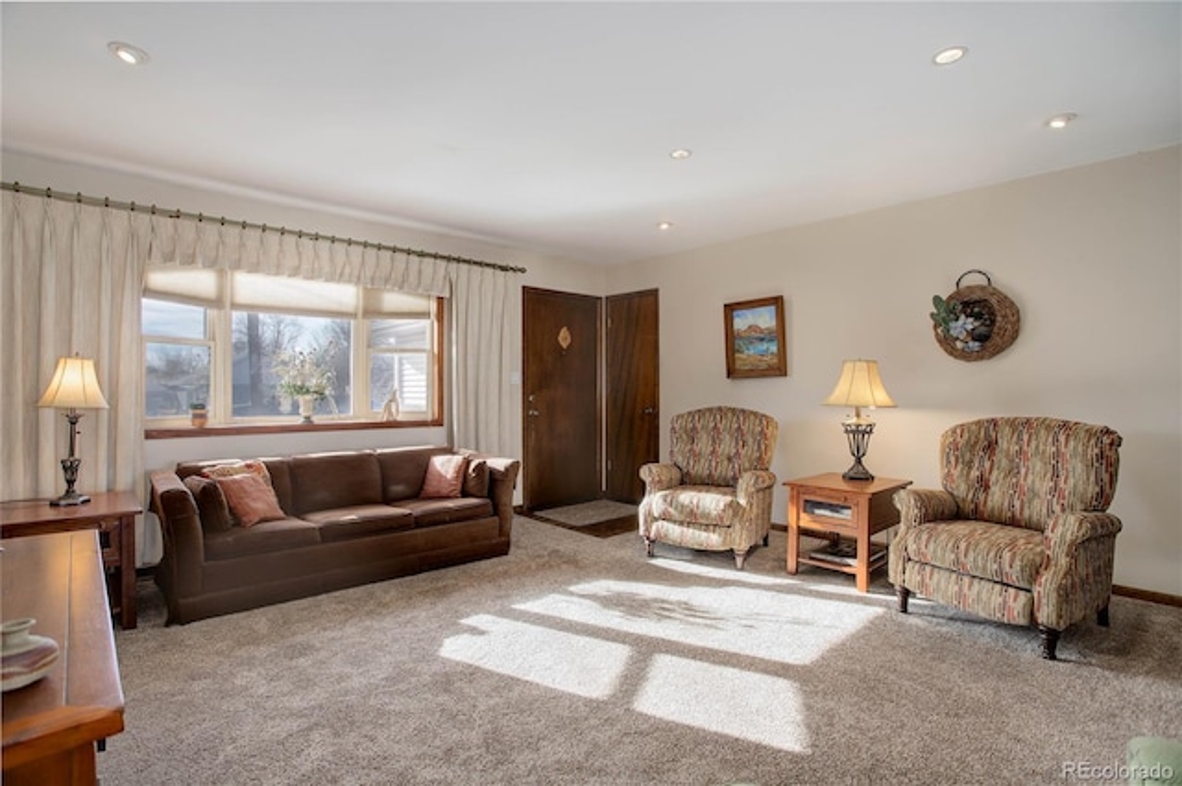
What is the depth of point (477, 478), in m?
4.41
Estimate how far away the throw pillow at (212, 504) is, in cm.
327.0
